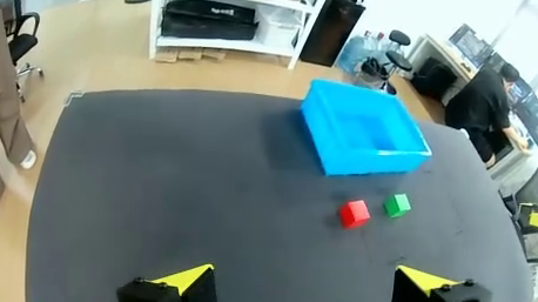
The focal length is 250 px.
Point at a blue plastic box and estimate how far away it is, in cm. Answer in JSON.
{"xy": [364, 132], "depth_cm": 50.3}
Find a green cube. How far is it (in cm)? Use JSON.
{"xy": [398, 203], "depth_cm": 39.2}
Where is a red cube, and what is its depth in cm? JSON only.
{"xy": [354, 214], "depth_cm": 34.3}
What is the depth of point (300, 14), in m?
1.677
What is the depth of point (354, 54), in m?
2.022
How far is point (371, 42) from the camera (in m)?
1.987
